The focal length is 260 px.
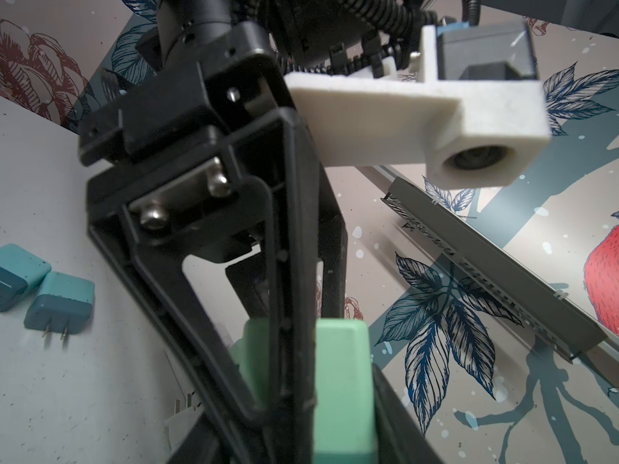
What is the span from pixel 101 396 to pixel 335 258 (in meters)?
0.252

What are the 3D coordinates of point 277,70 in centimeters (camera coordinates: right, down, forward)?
(-0.9, -4.1, 7.0)

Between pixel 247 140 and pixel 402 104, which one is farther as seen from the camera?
pixel 402 104

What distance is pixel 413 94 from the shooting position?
82 mm

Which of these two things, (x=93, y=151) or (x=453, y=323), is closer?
(x=93, y=151)

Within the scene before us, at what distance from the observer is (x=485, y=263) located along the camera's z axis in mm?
455

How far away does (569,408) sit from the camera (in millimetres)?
479

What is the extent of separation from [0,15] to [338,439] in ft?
2.403

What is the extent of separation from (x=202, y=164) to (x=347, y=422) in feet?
0.246

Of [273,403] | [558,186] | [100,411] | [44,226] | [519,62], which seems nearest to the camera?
[273,403]

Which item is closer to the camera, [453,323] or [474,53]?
[474,53]

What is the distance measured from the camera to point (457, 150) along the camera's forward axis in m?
0.094

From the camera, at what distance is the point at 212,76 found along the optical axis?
6.7cm

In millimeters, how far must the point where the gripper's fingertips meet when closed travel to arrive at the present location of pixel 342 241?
60

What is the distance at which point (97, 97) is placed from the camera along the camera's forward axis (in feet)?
1.778

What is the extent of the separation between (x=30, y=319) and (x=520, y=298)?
24.01 inches

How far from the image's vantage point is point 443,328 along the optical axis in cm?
60.3

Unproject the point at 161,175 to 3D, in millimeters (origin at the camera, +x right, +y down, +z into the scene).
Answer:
(-39, -14, 67)

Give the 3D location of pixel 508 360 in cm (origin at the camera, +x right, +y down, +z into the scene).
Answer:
(39.9, 24.2, 53.6)

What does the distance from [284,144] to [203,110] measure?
0.024 metres

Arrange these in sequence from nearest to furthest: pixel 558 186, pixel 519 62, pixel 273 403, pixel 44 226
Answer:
1. pixel 273 403
2. pixel 519 62
3. pixel 44 226
4. pixel 558 186

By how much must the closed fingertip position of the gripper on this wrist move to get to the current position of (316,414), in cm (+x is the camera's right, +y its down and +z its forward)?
(0.5, -0.2, -2.3)

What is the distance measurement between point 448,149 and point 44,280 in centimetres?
33.7

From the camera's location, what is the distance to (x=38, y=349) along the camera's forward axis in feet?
0.709

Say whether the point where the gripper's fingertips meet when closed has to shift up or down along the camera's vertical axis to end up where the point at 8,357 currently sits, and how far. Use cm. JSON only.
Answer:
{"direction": "down", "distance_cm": 4.2}

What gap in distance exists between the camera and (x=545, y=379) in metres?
0.503

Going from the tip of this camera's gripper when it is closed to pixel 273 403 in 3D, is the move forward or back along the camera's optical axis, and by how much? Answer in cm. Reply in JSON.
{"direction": "back", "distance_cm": 3.4}
